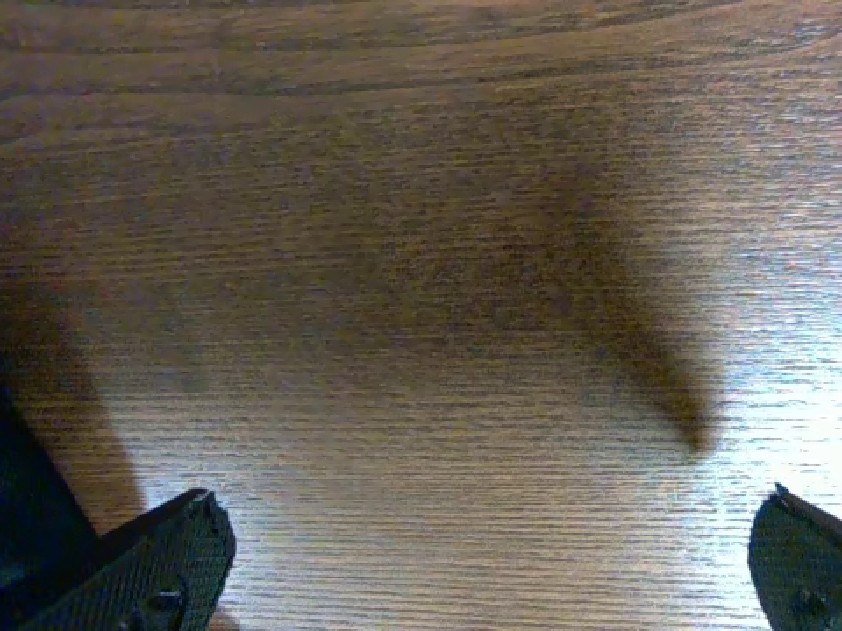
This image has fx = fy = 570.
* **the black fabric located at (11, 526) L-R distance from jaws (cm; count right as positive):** -11.2
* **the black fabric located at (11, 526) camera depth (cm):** 13.3
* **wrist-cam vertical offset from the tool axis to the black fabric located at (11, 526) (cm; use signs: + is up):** -3.0
